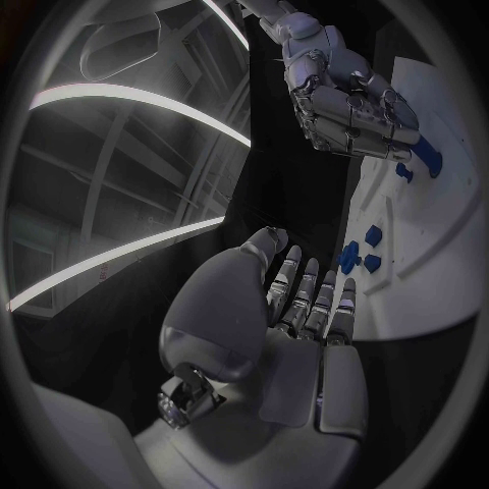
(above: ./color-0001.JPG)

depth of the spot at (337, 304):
0.197 m
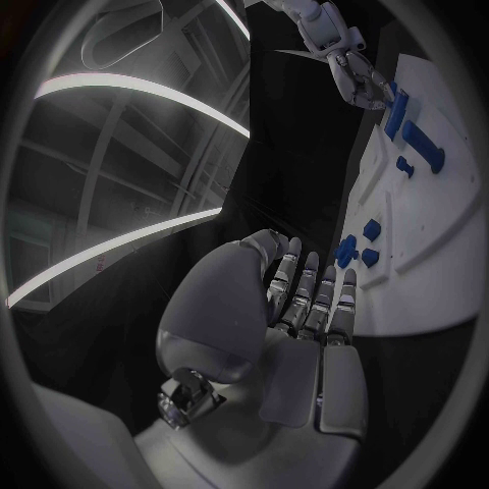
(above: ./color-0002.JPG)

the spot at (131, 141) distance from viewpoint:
1.279 m
